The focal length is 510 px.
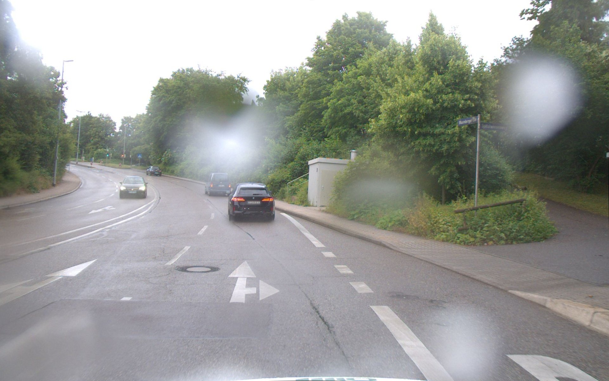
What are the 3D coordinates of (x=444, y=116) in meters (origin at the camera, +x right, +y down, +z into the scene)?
(4.84, -2.42, 18.39)

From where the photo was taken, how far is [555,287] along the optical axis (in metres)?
8.28

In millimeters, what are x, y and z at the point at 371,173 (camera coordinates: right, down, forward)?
(3125, -679, 25696)

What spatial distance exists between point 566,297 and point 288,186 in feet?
92.0

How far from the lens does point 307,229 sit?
1786cm

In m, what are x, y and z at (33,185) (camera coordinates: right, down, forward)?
(-19.16, -0.15, 35.57)

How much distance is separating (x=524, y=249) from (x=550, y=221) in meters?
4.85

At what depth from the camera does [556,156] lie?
26024 mm

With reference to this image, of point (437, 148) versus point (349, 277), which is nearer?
point (349, 277)

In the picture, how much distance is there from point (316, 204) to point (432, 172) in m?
11.9

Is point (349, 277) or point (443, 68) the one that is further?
point (443, 68)

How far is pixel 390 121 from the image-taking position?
1915cm

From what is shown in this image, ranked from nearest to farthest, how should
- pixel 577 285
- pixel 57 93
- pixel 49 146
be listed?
1. pixel 577 285
2. pixel 57 93
3. pixel 49 146

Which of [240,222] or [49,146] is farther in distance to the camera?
[49,146]

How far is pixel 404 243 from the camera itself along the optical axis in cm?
1366

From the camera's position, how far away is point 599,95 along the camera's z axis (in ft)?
69.1

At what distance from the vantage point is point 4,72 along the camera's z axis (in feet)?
84.4

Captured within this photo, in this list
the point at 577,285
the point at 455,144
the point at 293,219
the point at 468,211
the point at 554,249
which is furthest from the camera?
the point at 293,219

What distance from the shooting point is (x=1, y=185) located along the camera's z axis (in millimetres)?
30199

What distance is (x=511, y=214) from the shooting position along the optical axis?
15.3 meters

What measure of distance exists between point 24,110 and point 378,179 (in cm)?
2072

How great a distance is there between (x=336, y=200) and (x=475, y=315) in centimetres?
1947

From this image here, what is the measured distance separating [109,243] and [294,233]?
5.82m
